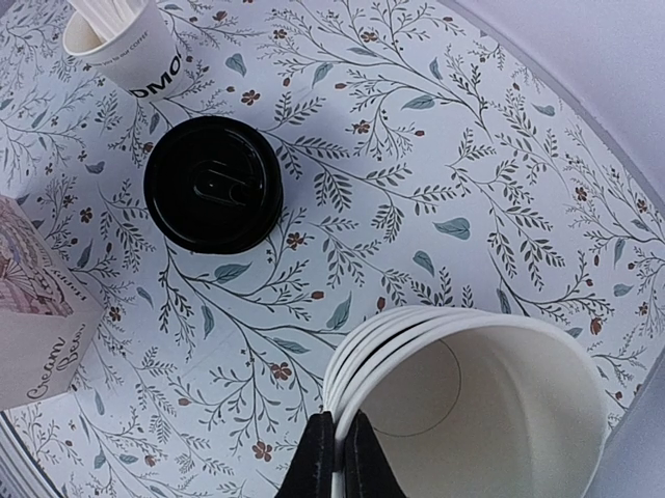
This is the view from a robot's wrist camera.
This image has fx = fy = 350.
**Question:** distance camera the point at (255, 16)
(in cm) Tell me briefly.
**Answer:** 31.7 centimetres from the camera.

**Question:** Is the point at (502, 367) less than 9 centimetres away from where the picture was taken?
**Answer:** nope

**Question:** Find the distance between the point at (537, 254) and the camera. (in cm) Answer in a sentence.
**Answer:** It's roughly 27.6 centimetres from the lens.

